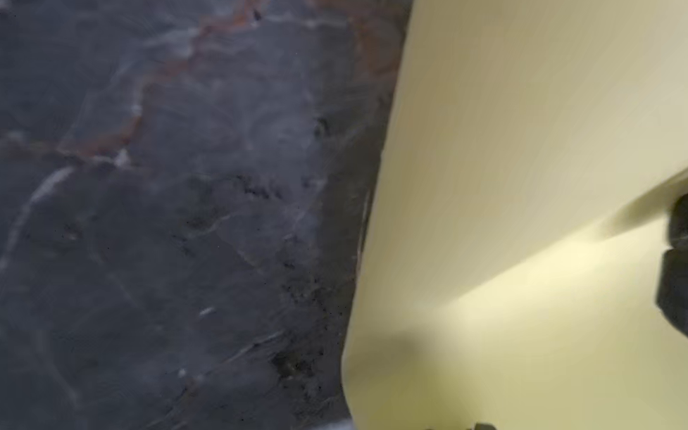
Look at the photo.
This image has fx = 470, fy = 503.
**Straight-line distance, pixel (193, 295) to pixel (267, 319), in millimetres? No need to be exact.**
13 mm.

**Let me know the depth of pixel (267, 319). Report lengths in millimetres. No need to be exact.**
92 mm.

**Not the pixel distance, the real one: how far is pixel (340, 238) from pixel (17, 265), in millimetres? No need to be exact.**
45 mm.

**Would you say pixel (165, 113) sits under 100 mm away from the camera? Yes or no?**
Yes.

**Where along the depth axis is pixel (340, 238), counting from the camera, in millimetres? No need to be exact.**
88 mm.

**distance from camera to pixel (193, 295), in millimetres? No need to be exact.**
87 mm.

